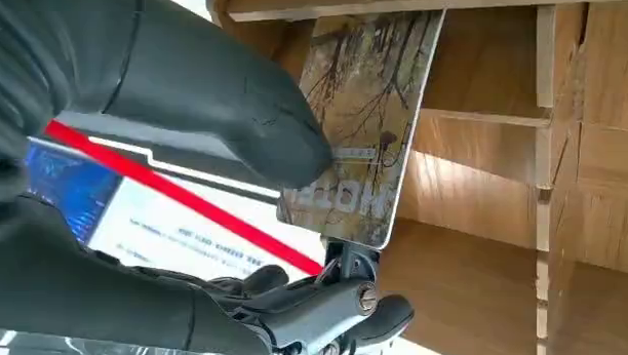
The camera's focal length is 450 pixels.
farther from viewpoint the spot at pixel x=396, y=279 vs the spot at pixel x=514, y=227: spot at pixel x=396, y=279
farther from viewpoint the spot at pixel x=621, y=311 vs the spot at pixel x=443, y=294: spot at pixel x=443, y=294
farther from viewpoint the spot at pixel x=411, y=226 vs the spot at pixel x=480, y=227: spot at pixel x=411, y=226
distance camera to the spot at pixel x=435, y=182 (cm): 22.0
